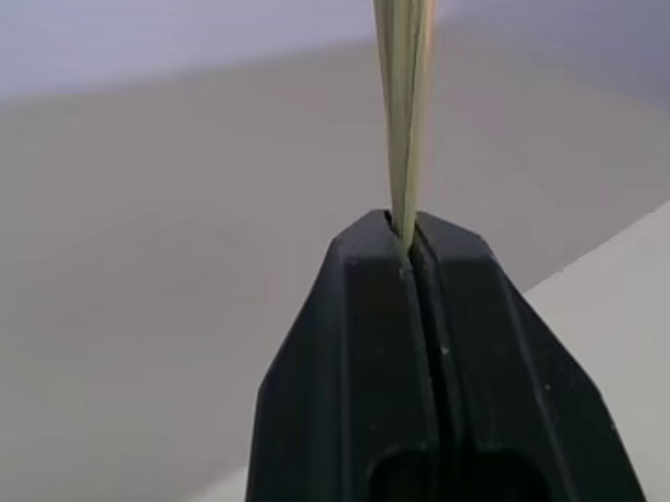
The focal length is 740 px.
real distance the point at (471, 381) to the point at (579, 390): 0.4 in
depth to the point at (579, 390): 2.6 in
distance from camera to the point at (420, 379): 2.6 in
